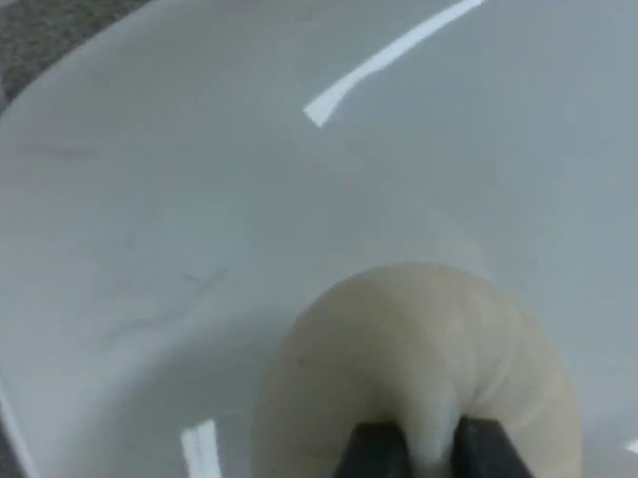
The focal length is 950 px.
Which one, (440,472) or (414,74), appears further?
(414,74)

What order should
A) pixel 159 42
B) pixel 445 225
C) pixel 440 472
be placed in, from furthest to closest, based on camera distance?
pixel 445 225 → pixel 159 42 → pixel 440 472

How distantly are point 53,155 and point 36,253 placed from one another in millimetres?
15

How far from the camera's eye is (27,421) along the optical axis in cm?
14.7

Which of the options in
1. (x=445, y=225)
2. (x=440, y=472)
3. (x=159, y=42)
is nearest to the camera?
(x=440, y=472)

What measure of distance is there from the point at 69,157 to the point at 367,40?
4.7 centimetres

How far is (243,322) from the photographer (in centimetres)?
15.6

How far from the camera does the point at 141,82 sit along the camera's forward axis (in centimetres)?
13.6

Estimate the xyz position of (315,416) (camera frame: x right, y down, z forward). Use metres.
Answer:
(0.000, 0.025, 0.132)

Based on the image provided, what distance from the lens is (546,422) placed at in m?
0.14

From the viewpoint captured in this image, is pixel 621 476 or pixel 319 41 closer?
pixel 319 41

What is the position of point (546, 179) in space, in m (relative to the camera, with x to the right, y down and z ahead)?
(0.037, -0.010, 0.154)

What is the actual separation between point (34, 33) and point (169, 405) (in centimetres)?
6.3

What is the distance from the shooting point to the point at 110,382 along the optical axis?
151 millimetres

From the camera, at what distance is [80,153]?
138 millimetres

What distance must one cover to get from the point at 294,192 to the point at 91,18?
0.04 m

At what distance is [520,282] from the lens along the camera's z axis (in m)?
0.16

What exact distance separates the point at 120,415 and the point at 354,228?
0.05m

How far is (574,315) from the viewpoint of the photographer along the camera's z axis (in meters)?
0.16

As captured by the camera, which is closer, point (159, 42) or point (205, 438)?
point (159, 42)

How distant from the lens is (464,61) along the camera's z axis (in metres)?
0.15

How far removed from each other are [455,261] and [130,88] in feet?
0.19

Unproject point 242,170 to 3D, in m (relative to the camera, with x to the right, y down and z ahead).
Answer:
(-0.012, -0.011, 0.147)
